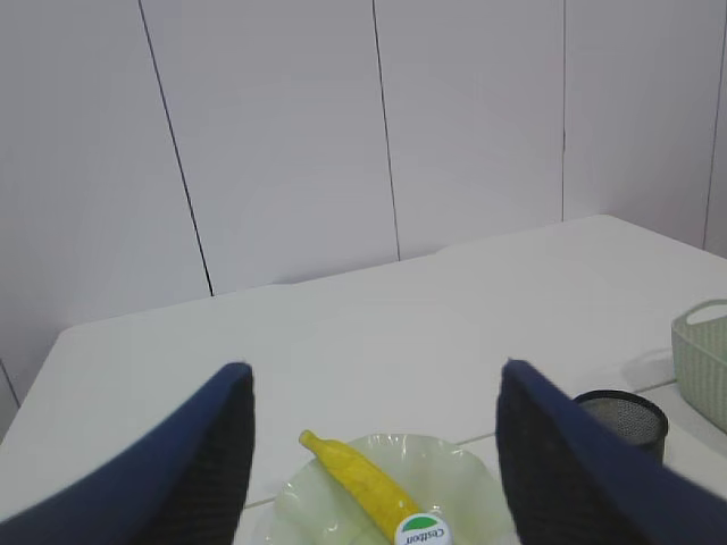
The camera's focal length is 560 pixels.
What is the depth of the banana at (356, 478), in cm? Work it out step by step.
Actual size ≈ 3.4 cm
Opposite edges: (346, 489), (373, 464)
Size in the image = √((373 - 346)² + (489 - 464)²) = 37 px
Depth = focal length × actual size / size in the image = 560 × 3.4 / 37 = 51.5 cm
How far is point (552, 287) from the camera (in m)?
0.969
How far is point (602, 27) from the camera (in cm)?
112.3
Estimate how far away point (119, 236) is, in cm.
103.2
